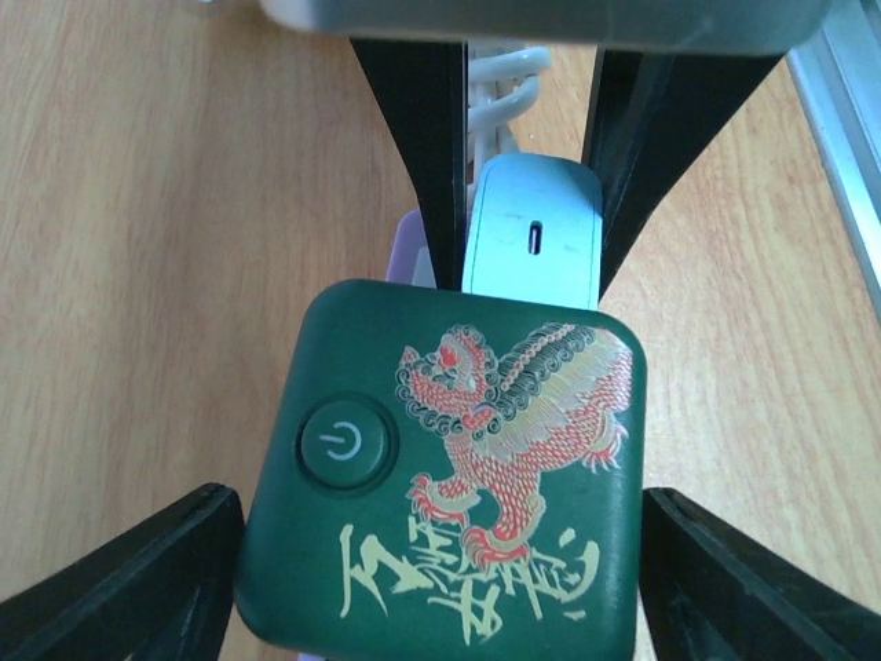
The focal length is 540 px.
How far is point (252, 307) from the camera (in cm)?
18.2
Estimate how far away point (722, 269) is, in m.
0.194
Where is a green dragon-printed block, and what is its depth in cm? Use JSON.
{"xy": [485, 537], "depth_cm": 7.2}
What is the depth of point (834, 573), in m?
0.159
